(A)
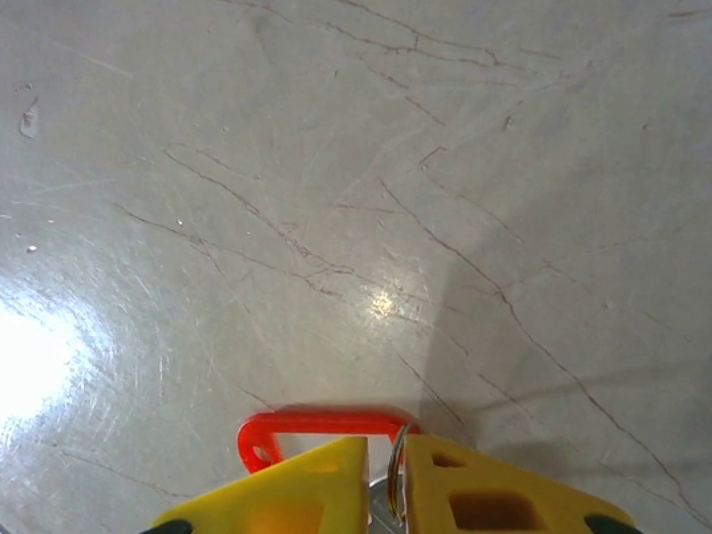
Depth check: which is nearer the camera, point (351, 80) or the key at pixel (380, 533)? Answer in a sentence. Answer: Point (351, 80) is closest.
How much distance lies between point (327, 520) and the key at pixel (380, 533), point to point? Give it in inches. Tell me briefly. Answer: 2.2 in
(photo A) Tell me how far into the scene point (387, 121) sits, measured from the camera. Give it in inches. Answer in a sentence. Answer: Its depth is about 3.4 in.
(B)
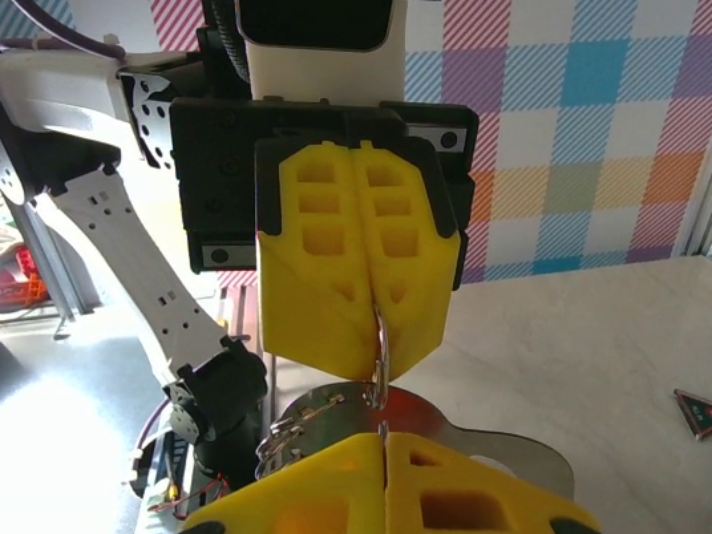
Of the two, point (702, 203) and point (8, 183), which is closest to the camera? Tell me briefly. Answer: point (8, 183)
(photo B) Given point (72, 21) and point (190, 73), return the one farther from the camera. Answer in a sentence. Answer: Point (72, 21) is farther.
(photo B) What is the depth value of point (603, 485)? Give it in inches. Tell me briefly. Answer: 20.3 in or so.
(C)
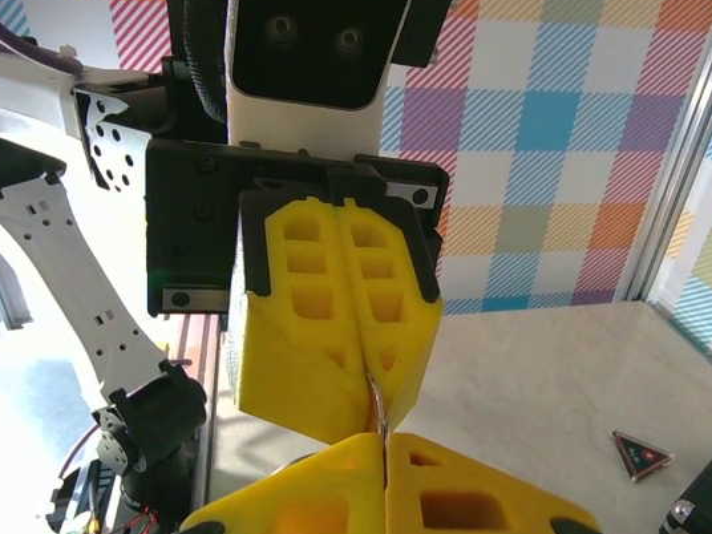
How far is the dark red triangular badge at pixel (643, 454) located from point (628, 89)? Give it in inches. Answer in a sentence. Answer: That's roughly 19.9 in.
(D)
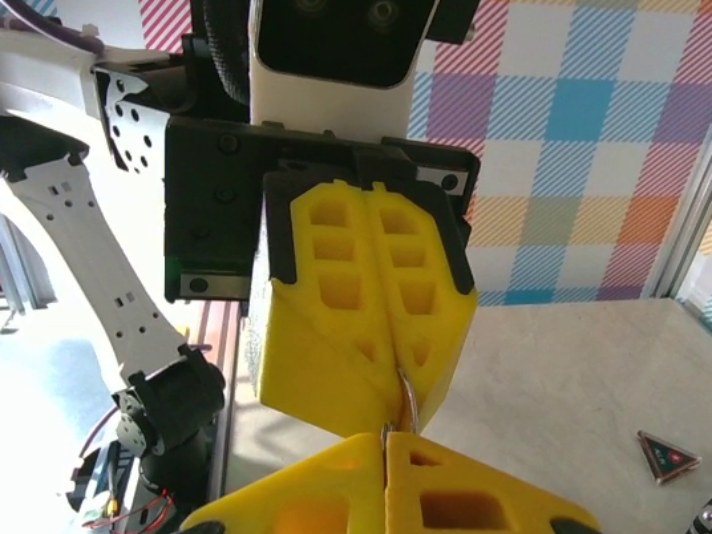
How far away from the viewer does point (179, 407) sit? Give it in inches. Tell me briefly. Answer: 17.9 in, roughly.
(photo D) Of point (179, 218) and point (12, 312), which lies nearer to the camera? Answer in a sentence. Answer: It looks like point (179, 218) is nearer.
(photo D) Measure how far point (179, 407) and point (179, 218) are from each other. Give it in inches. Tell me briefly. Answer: 13.5 in
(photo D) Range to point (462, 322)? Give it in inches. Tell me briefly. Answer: About 4.7 in.
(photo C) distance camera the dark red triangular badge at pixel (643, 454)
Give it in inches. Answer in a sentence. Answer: The camera is 23.2 in from the dark red triangular badge at pixel (643, 454).
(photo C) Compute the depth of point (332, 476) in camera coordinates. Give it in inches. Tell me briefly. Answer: Approximately 3.0 in.
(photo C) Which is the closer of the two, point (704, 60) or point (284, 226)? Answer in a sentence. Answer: That would be point (284, 226).
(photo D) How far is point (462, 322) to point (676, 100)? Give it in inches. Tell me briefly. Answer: Around 31.3 in.
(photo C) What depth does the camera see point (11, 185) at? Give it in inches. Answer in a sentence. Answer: I'd say 16.4 in.
